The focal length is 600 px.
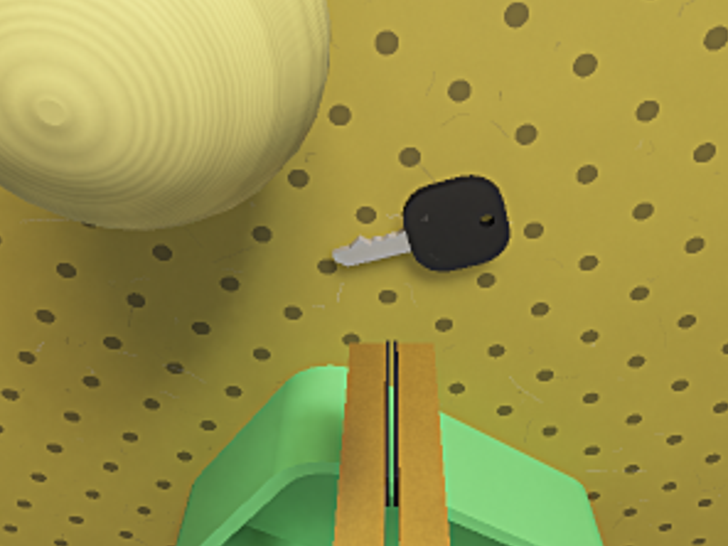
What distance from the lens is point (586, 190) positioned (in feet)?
0.52

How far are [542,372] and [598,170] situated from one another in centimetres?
7.6

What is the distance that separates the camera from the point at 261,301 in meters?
0.18

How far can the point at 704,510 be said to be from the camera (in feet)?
0.81

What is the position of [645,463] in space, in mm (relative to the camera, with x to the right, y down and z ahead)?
(108, 72, 230)

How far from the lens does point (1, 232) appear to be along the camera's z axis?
16.8 centimetres

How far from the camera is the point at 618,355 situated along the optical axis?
0.20 metres

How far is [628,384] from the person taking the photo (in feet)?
0.67

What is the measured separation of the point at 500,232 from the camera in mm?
162

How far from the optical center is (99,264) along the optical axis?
0.17 m

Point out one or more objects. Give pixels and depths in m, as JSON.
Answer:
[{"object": "key", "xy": [441, 227], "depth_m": 0.161}, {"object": "ball", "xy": [109, 13], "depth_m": 0.071}, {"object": "tray", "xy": [298, 532], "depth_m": 0.255}]

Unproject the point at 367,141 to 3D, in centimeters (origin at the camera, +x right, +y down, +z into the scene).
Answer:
(0.1, -3.4, 15.0)
